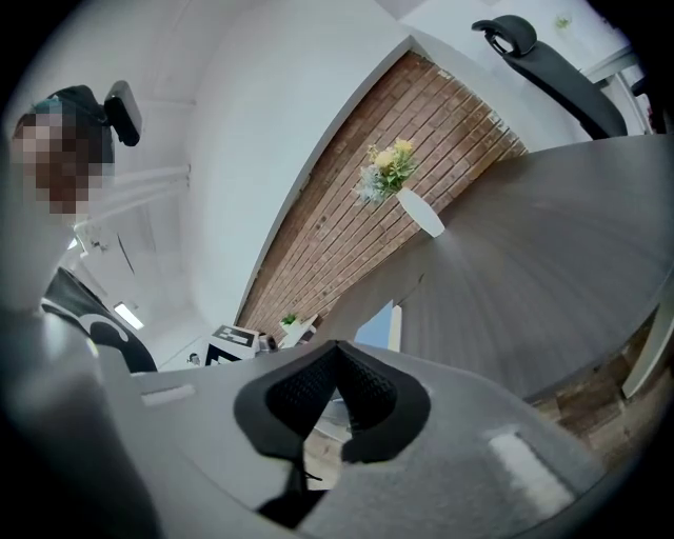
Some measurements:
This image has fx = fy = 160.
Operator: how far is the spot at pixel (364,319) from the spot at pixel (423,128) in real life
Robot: About 86.1 cm
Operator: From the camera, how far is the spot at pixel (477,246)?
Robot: About 27.6 cm
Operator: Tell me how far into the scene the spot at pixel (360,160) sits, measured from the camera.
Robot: About 71.9 cm
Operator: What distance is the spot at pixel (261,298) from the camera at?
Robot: About 165.0 cm
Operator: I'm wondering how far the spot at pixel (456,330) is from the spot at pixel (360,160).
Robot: About 82.9 cm
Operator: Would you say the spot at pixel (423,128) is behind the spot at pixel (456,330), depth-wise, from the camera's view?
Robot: Yes
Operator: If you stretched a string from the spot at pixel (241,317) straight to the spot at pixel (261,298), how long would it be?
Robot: About 91.9 cm
